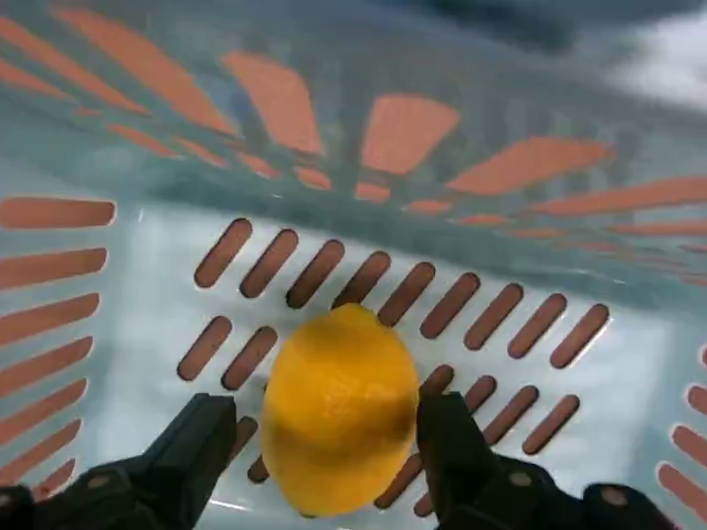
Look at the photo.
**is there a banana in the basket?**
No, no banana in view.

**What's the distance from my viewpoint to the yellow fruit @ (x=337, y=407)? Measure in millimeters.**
148

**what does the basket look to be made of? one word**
Plastic

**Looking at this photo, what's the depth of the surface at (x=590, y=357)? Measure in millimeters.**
207

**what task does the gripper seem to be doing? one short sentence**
It seems to be picking up or placing a yellow fruit in a slotted basket.

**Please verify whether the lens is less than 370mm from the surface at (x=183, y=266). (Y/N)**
Y

